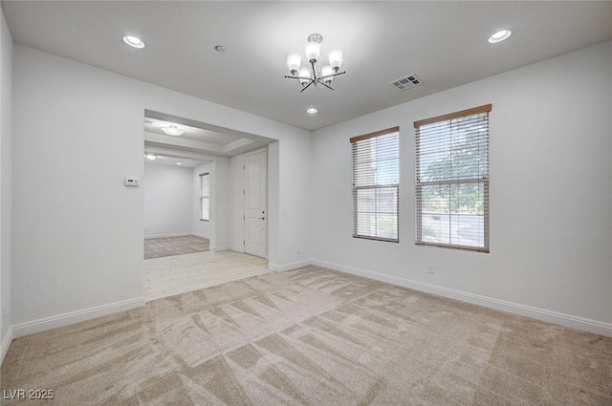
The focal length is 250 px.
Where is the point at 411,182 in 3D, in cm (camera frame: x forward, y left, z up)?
(372, -158, 30)

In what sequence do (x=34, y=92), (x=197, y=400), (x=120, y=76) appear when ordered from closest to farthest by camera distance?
(x=197, y=400)
(x=34, y=92)
(x=120, y=76)

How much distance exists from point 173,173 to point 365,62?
9.06 m

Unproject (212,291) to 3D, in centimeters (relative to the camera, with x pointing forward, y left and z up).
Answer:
(362, 136, -130)

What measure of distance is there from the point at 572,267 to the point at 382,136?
111 inches

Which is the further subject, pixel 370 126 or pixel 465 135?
pixel 370 126

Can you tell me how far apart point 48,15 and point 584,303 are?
560 centimetres

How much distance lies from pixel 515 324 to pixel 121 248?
451cm

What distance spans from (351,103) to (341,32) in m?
1.65

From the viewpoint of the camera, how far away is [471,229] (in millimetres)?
3232

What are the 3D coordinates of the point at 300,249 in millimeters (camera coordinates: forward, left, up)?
(5094, 108, -962)

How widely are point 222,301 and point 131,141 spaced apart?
2313 mm

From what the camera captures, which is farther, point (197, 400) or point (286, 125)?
point (286, 125)

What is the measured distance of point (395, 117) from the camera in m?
3.95

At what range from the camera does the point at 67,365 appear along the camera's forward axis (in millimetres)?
1968

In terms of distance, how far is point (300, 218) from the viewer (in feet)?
16.8

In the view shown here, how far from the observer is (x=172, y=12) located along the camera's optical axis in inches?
80.2

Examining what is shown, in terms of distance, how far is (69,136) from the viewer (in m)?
2.68

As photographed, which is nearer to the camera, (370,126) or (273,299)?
(273,299)

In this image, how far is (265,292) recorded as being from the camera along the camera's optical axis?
11.7ft

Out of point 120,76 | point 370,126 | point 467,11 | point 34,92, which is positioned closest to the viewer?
point 467,11

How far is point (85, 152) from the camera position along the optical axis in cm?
276

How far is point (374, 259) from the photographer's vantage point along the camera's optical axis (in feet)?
13.8
